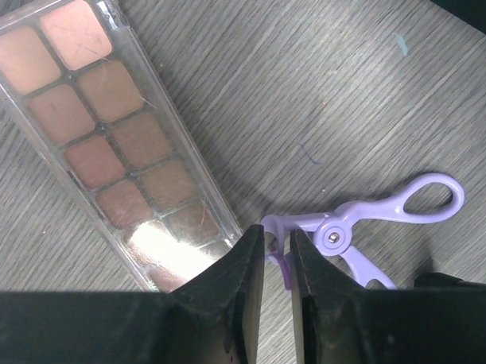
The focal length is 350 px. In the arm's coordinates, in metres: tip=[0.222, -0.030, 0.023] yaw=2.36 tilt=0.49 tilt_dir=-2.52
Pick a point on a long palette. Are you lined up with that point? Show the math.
Long palette: at (108, 135)
Going straight down, the gripper lands at: (274, 229)
Error right in the image: about -0.066 m
Error up in the image: about 0.043 m
Image right, in the arm's axes = (cos(yaw), sin(yaw)) = (cos(2.36), sin(2.36)) = (-0.710, 0.704)
Image up, in the arm's axes = (-sin(yaw), cos(yaw)) = (-0.704, -0.710)
Move = error right * image right + error up * image up = -0.066 * (-0.710, 0.704) + 0.043 * (-0.704, -0.710) = (0.017, -0.077) m
New position = tip + move = (0.222, -0.030) + (0.017, -0.077) = (0.239, -0.107) m
Distance to move = sqrt(0.017^2 + (-0.077)^2) = 0.079 m
Lined up (within 0.02 m)? 0.079 >= 0.02, so no
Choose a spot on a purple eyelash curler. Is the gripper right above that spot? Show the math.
Purple eyelash curler: at (360, 210)
Going straight down, the gripper lands at: (274, 229)
Error right in the image: about 0.042 m
Error up in the image: about 0.005 m
Image right, in the arm's axes = (cos(yaw), sin(yaw)) = (cos(2.36), sin(2.36)) = (-0.710, 0.704)
Image up, in the arm's axes = (-sin(yaw), cos(yaw)) = (-0.704, -0.710)
Move = error right * image right + error up * image up = 0.042 * (-0.710, 0.704) + 0.005 * (-0.704, -0.710) = (-0.033, 0.026) m
New position = tip + move = (0.222, -0.030) + (-0.033, 0.026) = (0.189, -0.004) m
Distance to move = sqrt((-0.033)^2 + 0.026^2) = 0.042 m
Lined up (within 0.02 m)? 0.042 >= 0.02, so no
